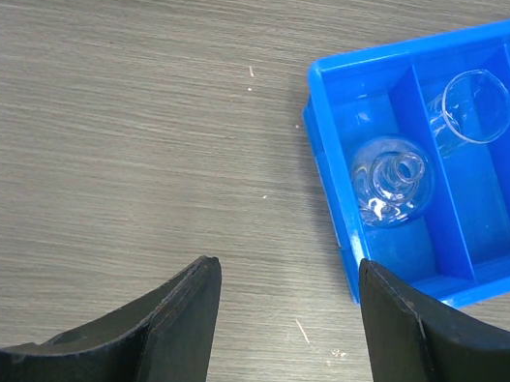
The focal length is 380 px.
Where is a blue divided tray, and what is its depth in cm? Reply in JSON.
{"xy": [488, 237], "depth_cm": 36.0}
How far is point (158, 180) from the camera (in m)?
0.34
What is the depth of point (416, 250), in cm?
34.7
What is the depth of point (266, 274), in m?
0.34
